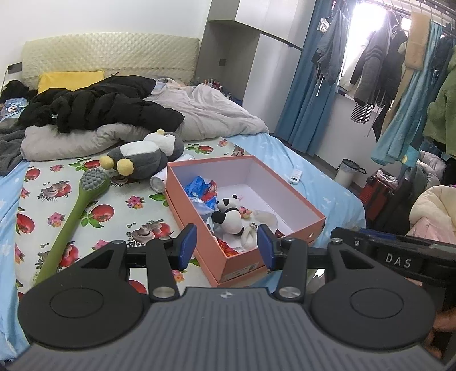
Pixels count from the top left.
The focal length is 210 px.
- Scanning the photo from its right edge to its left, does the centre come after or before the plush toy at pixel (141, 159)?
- Before
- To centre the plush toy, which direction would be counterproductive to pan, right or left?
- Right
